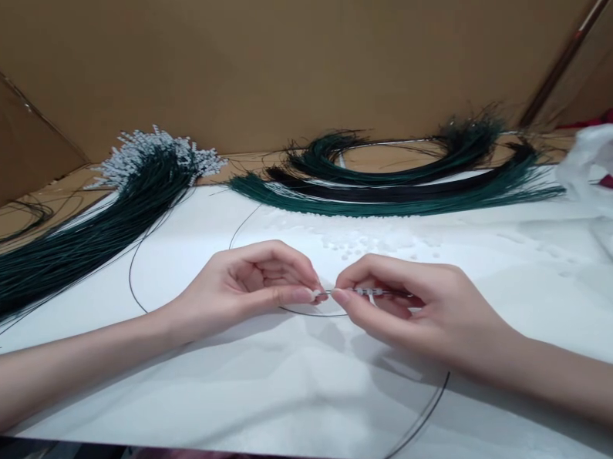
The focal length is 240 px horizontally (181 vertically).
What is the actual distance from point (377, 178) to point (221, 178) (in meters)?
0.272

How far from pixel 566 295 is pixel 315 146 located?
42.7 centimetres

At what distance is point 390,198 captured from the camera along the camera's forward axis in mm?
351

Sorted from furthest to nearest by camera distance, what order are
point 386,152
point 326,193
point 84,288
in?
point 386,152 > point 326,193 > point 84,288

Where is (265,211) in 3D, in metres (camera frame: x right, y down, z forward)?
(-0.058, -0.034, 0.346)

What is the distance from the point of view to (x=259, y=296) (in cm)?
16.1

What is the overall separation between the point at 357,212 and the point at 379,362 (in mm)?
219

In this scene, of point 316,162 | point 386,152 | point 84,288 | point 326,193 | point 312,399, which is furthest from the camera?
point 386,152

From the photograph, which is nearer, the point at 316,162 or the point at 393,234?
the point at 393,234

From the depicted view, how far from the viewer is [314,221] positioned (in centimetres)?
31.2

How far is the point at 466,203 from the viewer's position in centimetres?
31.3

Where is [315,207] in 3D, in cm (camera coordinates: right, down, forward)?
(1.2, -3.8, 33.5)

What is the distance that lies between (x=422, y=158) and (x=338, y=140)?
170 millimetres

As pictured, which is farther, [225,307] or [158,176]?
[158,176]

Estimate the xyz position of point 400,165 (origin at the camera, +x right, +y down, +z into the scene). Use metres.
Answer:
(0.158, -0.142, 0.424)

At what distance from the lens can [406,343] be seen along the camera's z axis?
12.2cm

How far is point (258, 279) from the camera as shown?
0.195m

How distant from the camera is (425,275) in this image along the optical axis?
0.433 feet

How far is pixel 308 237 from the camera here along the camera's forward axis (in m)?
0.288

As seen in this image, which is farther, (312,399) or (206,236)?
(206,236)

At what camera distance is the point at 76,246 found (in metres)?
0.262

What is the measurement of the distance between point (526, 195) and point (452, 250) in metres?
0.160

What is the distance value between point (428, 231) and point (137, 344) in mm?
296
